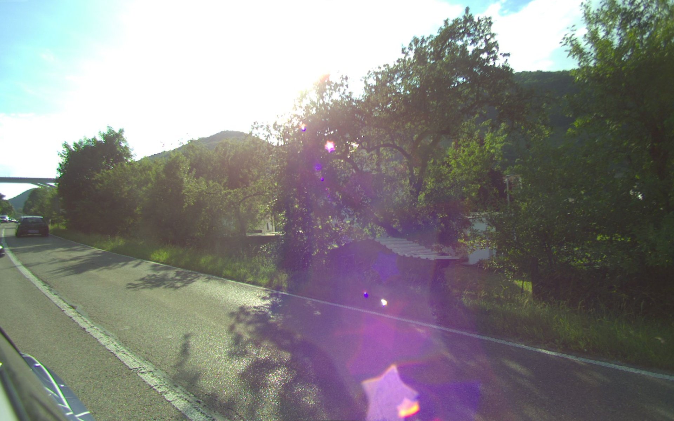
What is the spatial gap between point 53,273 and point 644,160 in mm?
12847

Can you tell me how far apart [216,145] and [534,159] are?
19.0m

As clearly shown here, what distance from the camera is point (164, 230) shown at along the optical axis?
54.9ft

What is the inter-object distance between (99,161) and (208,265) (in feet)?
82.3

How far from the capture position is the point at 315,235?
9898mm

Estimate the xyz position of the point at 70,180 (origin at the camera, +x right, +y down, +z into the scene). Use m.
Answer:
(-20.21, -2.18, 27.10)

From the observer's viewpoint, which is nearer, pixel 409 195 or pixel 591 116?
pixel 591 116

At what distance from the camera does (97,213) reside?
2371 cm

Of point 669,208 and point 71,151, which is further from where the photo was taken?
point 71,151

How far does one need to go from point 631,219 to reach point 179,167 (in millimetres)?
18609

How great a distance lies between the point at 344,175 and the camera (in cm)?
1026

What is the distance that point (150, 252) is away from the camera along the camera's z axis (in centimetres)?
1233

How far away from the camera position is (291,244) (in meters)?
9.79

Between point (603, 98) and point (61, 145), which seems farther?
point (61, 145)

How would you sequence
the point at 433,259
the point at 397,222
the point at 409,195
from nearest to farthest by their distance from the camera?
the point at 433,259, the point at 409,195, the point at 397,222

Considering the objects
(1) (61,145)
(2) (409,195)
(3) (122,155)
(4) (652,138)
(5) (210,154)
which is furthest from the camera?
(3) (122,155)

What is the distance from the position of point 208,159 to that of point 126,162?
37.7 ft

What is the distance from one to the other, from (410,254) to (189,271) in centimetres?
580

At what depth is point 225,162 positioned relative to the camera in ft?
73.1

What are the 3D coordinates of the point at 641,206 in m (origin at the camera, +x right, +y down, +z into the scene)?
(4.07, -0.03, 4.59)

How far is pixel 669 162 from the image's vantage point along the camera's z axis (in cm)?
485

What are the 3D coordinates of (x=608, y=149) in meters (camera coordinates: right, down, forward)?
(4.08, -0.86, 5.16)

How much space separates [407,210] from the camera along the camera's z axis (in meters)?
11.0
